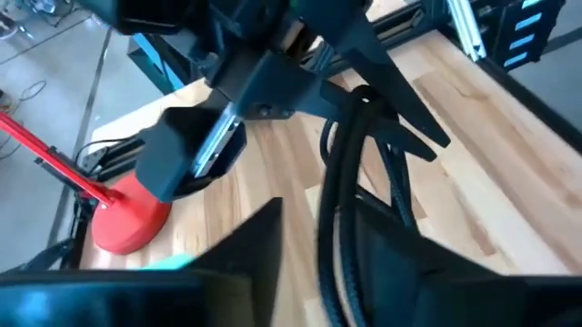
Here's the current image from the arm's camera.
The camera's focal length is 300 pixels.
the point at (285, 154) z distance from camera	19.2 in
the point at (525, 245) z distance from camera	12.1 in
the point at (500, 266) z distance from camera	12.0 in
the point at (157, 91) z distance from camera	101.2 in
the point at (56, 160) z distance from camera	16.6 in
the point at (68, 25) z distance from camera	175.5 in
